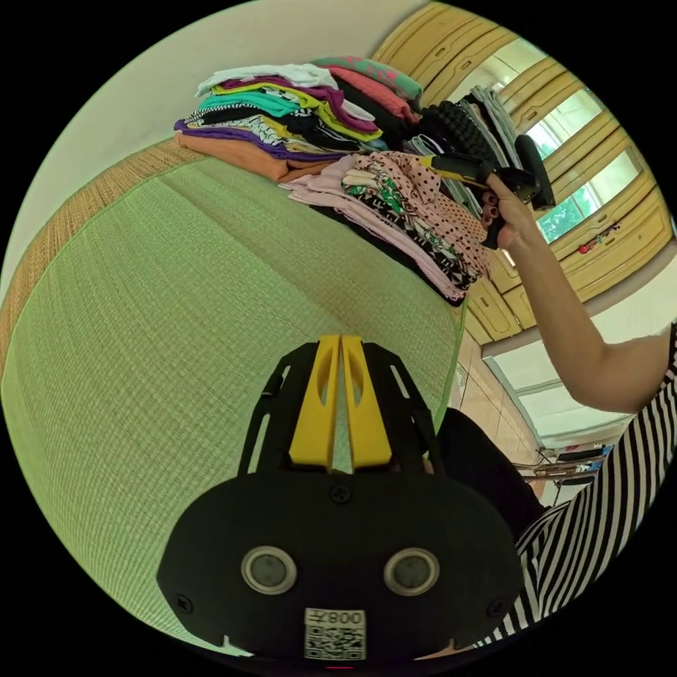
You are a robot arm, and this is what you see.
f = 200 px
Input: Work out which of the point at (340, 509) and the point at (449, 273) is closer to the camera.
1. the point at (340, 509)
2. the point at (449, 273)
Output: 1. the point at (340, 509)
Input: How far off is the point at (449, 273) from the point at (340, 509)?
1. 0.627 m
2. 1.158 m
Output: 1. 0.627 m
